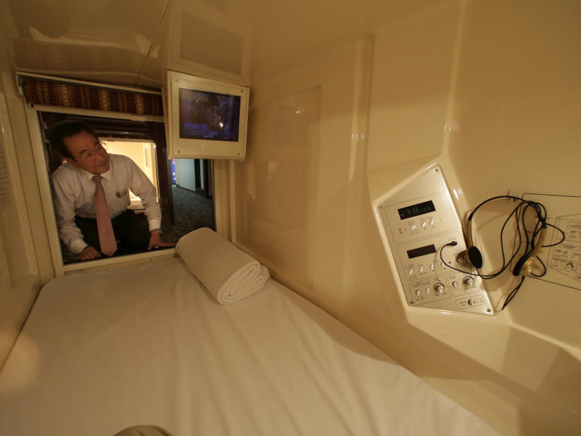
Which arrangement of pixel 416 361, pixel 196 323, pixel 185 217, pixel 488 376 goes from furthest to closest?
pixel 185 217 > pixel 196 323 > pixel 416 361 > pixel 488 376

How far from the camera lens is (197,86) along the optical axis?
4.37ft

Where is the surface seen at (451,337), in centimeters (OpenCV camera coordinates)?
(48, 36, 73)

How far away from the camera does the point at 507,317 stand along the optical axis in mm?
678

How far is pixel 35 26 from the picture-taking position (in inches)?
35.1

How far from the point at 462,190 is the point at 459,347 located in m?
0.46

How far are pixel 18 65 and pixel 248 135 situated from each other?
1.22 metres

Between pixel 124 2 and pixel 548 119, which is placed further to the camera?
pixel 124 2

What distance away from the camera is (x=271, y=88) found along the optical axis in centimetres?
141

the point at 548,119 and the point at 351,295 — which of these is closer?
the point at 548,119

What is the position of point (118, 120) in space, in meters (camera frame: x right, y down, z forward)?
(-1.17, -0.66, 1.59)

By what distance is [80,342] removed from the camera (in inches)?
36.2

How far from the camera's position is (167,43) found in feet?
3.38

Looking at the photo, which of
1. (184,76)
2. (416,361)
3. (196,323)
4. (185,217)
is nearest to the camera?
(416,361)

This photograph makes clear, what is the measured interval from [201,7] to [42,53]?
911 mm

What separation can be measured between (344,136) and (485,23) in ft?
1.62

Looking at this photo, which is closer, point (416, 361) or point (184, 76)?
point (416, 361)

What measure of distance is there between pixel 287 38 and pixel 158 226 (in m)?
1.53

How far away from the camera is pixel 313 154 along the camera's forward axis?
116 centimetres

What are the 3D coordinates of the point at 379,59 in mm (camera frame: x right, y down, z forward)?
(317, -568, 870)

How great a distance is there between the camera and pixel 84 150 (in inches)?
58.8

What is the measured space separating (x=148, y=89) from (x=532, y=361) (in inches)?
89.8

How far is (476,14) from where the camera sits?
0.67m
